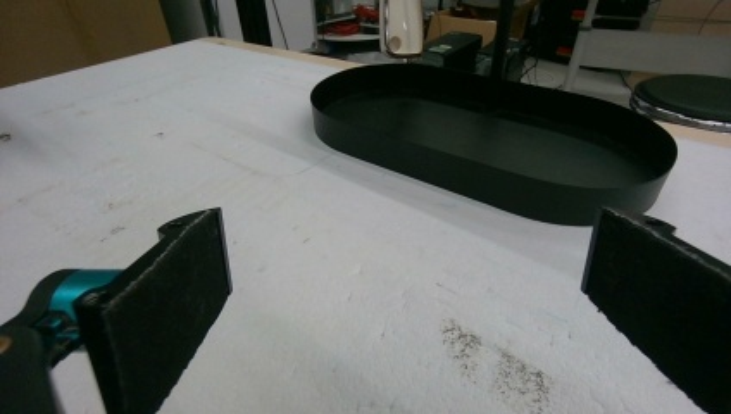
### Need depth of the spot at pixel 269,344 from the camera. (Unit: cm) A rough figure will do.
17 centimetres

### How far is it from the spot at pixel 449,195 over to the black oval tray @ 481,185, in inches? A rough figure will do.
1 inch

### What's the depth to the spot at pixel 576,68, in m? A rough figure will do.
1.55 metres

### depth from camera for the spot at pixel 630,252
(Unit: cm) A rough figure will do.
8 centimetres

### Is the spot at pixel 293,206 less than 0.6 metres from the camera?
yes

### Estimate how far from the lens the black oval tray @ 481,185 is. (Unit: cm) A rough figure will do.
25 centimetres

